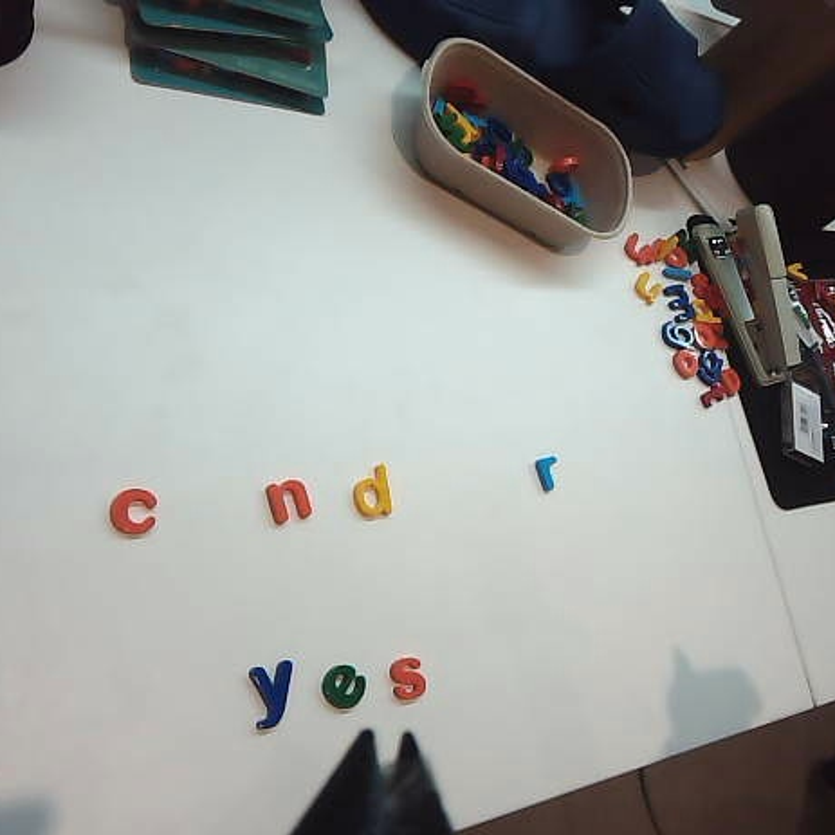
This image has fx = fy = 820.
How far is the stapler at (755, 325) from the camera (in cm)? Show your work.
Real size ≈ 14.1 cm
Edge pixels: (733, 233), (769, 382)
Size in the image = √((769 − 733)² + (382 − 233)²) = 153 px
Depth = focal length × real size ÷ size in the image = 820 × 14.1 ÷ 153 = 75.6 cm
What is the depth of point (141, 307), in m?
0.473
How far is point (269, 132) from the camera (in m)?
0.557
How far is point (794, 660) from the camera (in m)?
0.660
